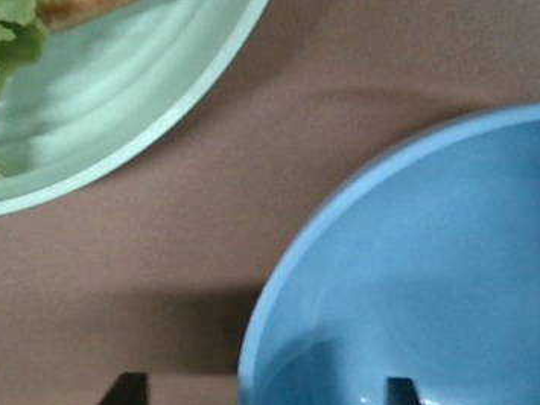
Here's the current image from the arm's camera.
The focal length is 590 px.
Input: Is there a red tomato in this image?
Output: no
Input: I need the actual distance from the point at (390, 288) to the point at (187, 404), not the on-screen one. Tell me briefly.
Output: 7.8 cm or so.
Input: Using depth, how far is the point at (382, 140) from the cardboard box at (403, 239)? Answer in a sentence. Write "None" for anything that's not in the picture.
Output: None
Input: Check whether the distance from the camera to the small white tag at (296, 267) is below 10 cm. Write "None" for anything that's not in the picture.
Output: None
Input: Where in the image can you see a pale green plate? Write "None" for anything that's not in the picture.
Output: (116, 102)
